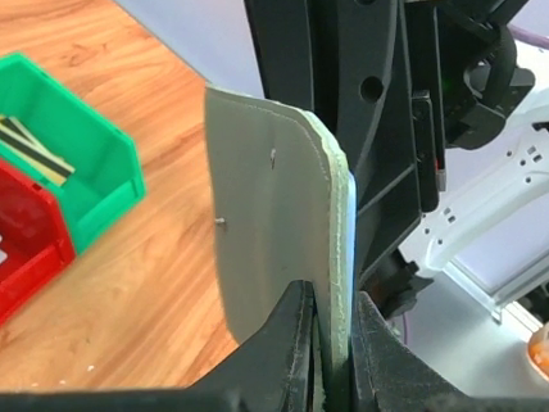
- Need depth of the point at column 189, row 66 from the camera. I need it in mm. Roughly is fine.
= 969
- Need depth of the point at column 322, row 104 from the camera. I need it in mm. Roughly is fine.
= 202
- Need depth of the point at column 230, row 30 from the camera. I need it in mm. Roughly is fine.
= 912
